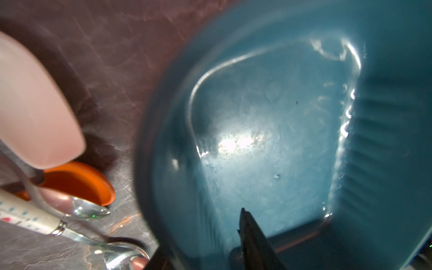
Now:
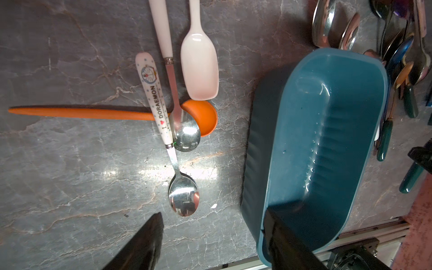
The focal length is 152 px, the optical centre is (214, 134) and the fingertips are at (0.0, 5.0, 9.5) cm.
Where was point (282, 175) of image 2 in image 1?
[283, 202]
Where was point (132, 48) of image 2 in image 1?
out of view
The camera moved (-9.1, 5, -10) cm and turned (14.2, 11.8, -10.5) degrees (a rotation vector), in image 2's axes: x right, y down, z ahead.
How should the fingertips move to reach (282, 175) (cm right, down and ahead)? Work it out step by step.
In image 1: (283, 202)
Lens distortion: small
Corrected for the turn = (283, 202) rotated by (-14.2, -11.8, 10.5) degrees = (238, 258)
Disparity in y = 258 - 175 = 83 px
Pixels from centre = 258 - 134 = 124 px
Depth = (focal length * move down - pixels from centre * move ahead) / disparity = (152 * 5 - 124 * (-10)) / 83 = (760 - (-1240)) / 83 = 2000 / 83 = 24.1 cm
Right of the camera: about 10.8 cm
Down from the camera: about 6.2 cm
Offset = (right, down, depth) - fingertips = (10.8, 6.2, 24.1) - (0.0, 5.0, 9.5) = (10.8, 1.2, 14.6) cm
Between the fingers? no
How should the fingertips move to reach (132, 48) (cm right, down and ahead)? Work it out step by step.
In image 1: out of view, so can't triangulate
Depth by eye: about 14.1 cm
Right of the camera: about -7.6 cm
Down from the camera: about -7.4 cm
Offset = (right, down, depth) - fingertips = (-7.6, -7.4, 14.1) - (0.0, 5.0, 9.5) = (-7.6, -12.4, 4.6) cm
Between the fingers? no
